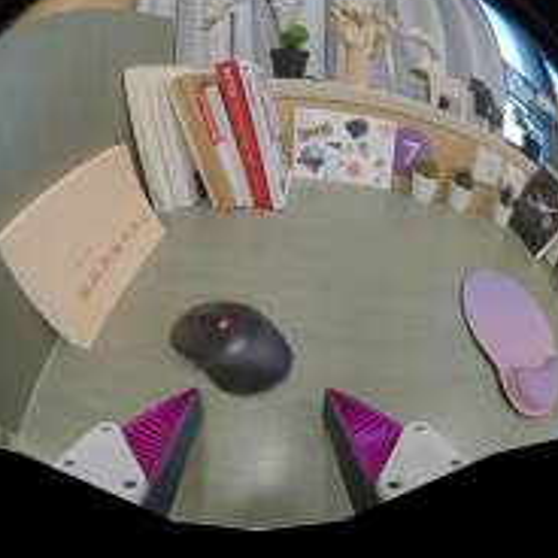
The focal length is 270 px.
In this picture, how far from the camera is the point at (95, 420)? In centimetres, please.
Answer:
16.4 centimetres
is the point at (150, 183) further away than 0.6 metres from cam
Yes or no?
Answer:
no
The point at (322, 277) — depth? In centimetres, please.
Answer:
30.3 centimetres
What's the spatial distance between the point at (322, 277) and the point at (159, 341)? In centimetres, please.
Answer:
19.0 centimetres
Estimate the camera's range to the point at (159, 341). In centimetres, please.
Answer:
23.3 centimetres
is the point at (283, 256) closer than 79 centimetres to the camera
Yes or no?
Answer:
yes
